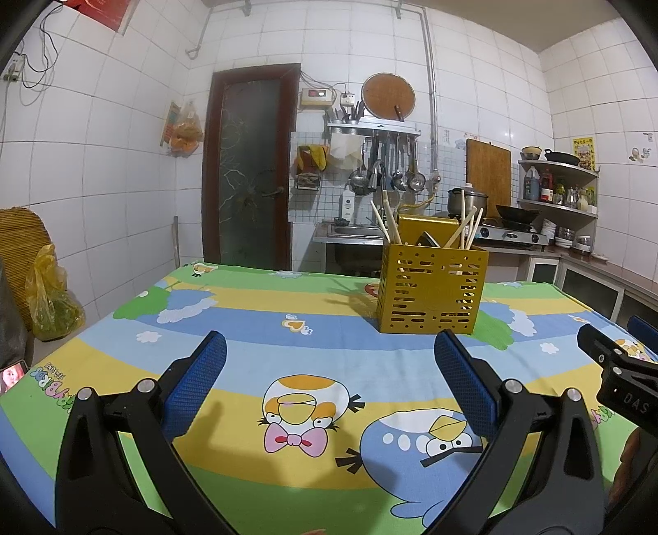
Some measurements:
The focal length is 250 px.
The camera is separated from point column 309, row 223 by 1.62 m.
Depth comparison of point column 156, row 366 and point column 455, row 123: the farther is point column 455, row 123.
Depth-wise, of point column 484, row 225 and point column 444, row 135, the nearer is point column 484, row 225.
